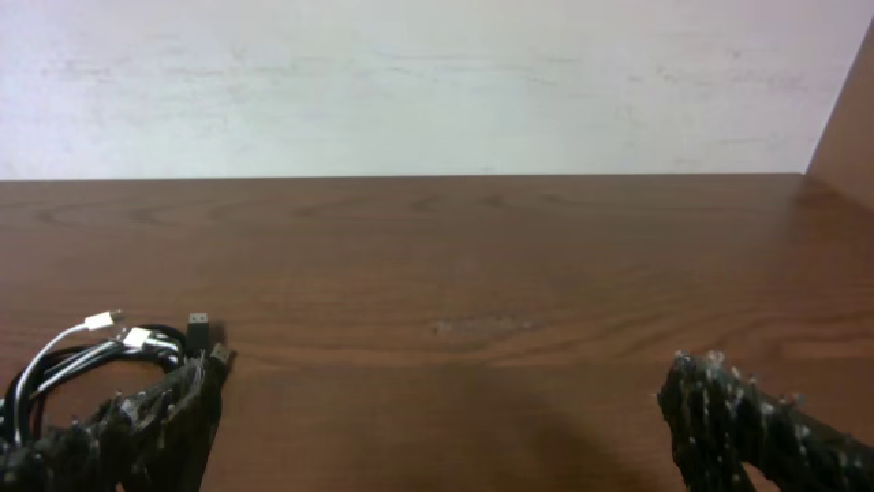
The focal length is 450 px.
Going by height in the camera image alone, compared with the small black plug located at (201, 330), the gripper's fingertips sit lower.
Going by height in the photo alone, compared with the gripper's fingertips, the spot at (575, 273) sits higher.
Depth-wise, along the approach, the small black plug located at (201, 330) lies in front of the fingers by 0.195 m.
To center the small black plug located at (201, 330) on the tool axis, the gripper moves 0.171 m to the left and 0.121 m down.
